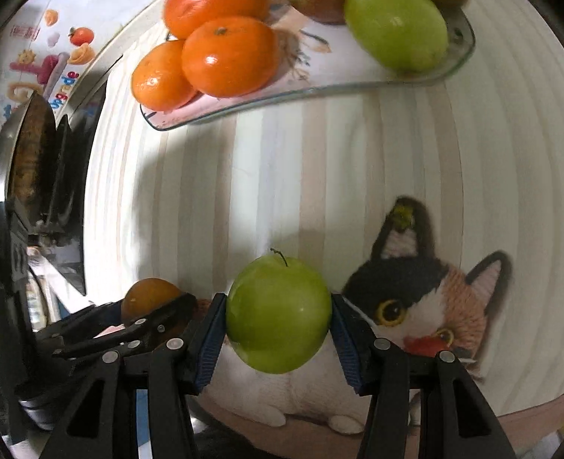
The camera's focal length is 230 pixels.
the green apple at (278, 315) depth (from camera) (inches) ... 3.6
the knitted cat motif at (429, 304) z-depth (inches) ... 4.3
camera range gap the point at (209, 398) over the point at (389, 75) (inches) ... 2.4
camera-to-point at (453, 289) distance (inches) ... 4.1
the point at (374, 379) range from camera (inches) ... 2.4
